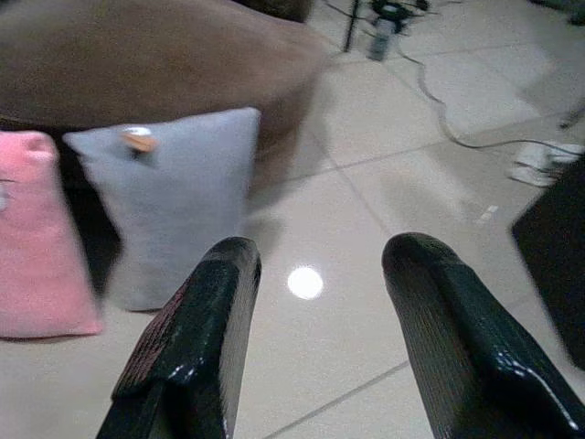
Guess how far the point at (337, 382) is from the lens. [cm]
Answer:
76.3 cm.
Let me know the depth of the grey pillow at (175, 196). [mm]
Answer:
596 mm.
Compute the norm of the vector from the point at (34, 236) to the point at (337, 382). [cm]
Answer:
62.5 cm.
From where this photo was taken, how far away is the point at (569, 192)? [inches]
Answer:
34.4 in.
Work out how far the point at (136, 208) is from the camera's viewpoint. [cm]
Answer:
58.6 cm.
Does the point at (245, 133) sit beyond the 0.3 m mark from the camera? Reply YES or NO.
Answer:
YES.
